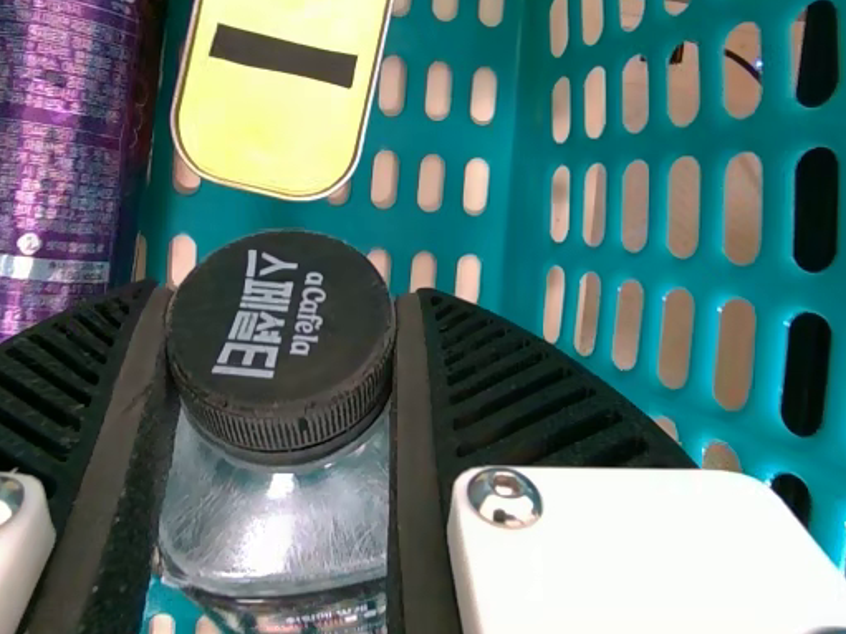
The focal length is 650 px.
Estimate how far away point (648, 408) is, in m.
0.168
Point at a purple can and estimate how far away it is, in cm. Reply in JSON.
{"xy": [55, 110], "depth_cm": 16.7}
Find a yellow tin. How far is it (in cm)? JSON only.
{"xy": [290, 24], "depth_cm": 17.8}
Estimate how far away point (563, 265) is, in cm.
21.1
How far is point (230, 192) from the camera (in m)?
0.227
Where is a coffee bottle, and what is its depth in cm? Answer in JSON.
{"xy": [273, 512], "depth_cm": 10.7}
